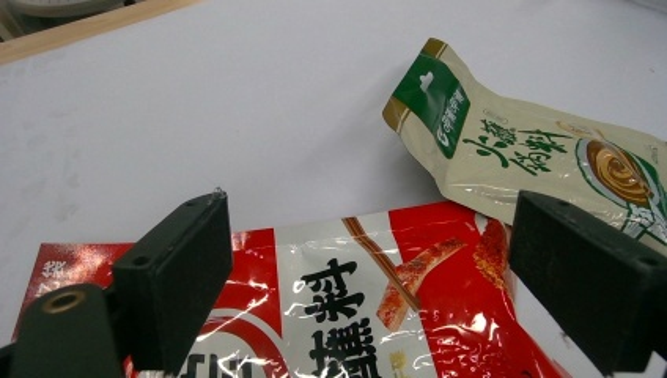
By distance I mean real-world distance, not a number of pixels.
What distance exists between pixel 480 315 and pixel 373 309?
4.2 cm

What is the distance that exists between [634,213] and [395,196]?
0.11 meters

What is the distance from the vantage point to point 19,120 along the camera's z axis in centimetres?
23.4

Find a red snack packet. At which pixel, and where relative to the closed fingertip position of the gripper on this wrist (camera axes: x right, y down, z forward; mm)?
(353,300), offset (-1, 41, 36)

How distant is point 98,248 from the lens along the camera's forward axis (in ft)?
0.51

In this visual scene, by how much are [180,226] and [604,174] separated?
20.7 centimetres

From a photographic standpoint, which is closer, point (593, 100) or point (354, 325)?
point (354, 325)

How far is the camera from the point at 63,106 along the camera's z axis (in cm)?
24.3

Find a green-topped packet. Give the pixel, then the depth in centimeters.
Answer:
(510, 150), 20.1 centimeters

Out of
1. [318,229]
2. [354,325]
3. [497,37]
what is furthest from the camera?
[497,37]

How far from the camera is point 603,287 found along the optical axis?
0.07 meters

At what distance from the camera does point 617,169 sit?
0.601 ft

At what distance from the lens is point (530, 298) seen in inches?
6.34

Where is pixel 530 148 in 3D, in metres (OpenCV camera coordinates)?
(0.117, -0.024, 0.202)

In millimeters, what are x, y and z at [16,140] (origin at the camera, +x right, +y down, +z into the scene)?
(-209, -32, 223)

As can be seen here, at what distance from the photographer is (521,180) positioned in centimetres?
18.1

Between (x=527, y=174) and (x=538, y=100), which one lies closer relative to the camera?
(x=527, y=174)

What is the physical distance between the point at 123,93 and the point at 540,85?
314 mm

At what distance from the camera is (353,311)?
0.15 meters
